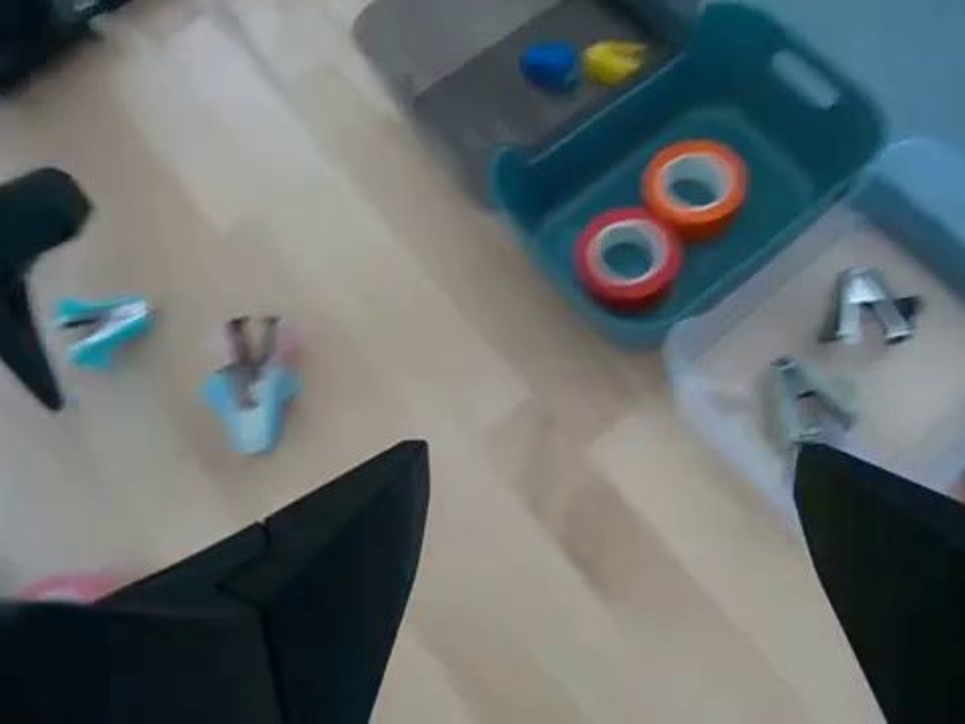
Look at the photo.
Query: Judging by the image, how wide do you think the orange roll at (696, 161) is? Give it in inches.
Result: 2.5 in
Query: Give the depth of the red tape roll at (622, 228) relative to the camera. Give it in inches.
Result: 16.2 in
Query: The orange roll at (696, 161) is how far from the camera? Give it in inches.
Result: 16.5 in
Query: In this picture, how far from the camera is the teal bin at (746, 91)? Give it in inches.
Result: 17.0 in
